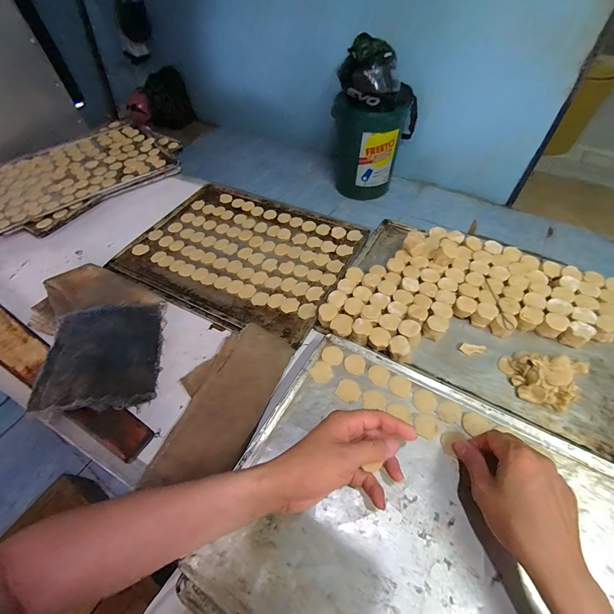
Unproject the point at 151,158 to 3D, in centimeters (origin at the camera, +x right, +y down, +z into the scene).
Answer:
(-43.4, -41.4, 85.1)

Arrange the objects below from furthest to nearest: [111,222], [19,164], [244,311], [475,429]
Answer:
[19,164] → [111,222] → [244,311] → [475,429]

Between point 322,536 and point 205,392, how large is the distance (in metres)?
0.235

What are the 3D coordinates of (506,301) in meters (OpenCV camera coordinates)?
(0.328, -0.009, 0.503)

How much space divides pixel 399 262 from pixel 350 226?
161mm

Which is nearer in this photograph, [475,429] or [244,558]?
[244,558]

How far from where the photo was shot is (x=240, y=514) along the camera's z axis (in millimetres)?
286

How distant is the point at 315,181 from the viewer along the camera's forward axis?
7.261 ft

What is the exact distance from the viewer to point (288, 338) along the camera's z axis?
0.509m

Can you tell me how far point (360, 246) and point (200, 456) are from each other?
47.0 cm

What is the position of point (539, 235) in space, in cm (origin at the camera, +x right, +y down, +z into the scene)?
(139.4, -42.8, 182.5)

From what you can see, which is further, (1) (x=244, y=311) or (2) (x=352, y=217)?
(2) (x=352, y=217)

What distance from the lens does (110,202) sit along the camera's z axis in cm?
75.9

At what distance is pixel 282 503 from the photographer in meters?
0.290

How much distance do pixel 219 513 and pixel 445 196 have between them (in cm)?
224.2

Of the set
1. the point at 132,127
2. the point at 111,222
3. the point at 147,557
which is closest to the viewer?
the point at 147,557

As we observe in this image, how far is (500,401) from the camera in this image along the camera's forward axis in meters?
0.435

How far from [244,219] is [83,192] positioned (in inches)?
16.88

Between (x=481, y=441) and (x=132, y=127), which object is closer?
(x=481, y=441)

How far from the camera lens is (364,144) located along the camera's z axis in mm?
1798

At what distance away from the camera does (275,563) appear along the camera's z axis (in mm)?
318

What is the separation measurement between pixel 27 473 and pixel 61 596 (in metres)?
1.287

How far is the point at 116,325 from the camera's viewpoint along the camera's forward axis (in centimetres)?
51.6
